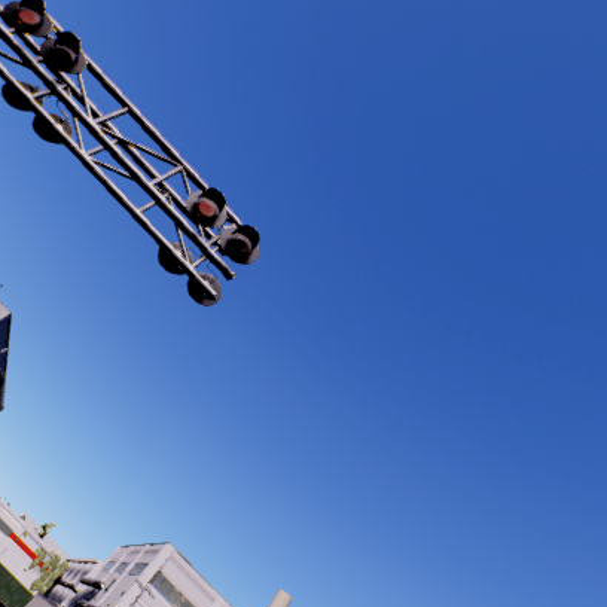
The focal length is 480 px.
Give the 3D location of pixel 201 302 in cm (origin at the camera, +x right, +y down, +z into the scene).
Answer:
(-199, 0, 884)

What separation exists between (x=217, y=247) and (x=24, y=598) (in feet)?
175

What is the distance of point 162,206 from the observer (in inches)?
307

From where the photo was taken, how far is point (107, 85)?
8268mm

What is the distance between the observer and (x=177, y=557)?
48916 mm

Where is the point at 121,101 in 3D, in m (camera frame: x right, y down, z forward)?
(-3.26, -3.52, 8.30)

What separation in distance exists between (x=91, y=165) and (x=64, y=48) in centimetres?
182

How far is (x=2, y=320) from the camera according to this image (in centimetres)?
3504

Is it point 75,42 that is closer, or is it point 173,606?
point 75,42

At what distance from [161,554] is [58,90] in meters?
51.6

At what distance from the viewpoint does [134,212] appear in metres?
8.35

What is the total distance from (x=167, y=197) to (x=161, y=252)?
105cm

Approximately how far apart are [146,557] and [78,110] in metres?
56.3

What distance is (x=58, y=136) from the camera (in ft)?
27.0

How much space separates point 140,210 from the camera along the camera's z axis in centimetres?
846

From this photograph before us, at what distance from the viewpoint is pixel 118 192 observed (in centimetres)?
833

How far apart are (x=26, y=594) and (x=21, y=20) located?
181ft

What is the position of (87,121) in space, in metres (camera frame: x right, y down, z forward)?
(-3.61, -2.98, 7.68)

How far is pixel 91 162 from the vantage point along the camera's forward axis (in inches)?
326
